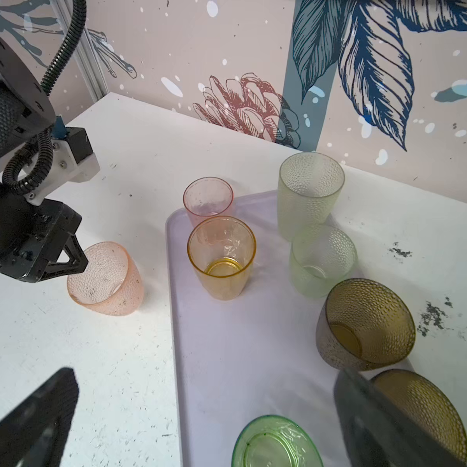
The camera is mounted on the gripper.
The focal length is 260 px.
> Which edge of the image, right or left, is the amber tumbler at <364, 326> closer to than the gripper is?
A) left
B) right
B) right
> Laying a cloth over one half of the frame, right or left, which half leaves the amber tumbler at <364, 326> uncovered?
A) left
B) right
A) left
